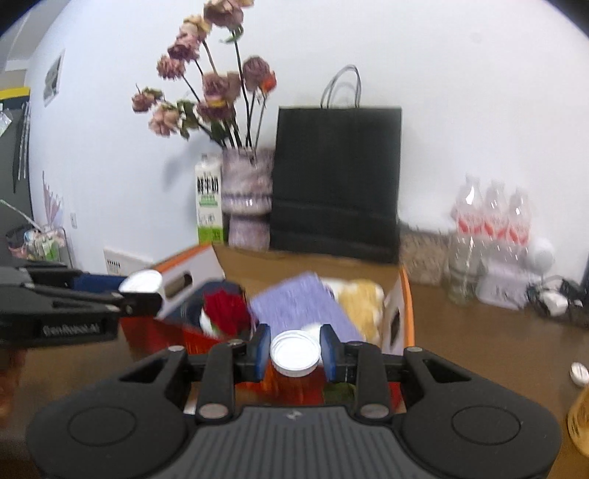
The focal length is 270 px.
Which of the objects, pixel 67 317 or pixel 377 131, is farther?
pixel 377 131

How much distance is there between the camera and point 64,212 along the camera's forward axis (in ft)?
4.04

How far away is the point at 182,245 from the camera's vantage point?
2.844 ft

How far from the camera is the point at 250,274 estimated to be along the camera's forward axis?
1.543 feet

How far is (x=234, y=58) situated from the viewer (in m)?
0.57

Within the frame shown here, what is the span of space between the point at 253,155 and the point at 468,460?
0.58 meters

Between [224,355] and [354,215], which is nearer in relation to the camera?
[224,355]

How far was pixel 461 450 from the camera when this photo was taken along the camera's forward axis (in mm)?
37

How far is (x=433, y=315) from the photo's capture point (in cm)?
39.2

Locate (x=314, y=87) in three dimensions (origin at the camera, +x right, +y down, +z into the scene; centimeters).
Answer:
(4.4, -41.3, 53.6)

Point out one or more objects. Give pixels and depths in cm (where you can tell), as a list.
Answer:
- brown table [478,338]: 32.8 cm
- small white cap [579,372]
- box [406,294]: 30.5 cm
- smaller white cap [294,352]
- red flower [224,306]: 30.0 cm

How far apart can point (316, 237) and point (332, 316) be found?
0.27 meters

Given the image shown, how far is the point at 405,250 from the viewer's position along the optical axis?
1.609ft

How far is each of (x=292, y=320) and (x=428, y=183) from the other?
1.431ft

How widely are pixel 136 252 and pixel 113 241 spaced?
0.19 m

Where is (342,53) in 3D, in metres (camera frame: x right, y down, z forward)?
(0.108, -0.483, 0.480)

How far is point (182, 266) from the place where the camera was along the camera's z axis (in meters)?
0.40
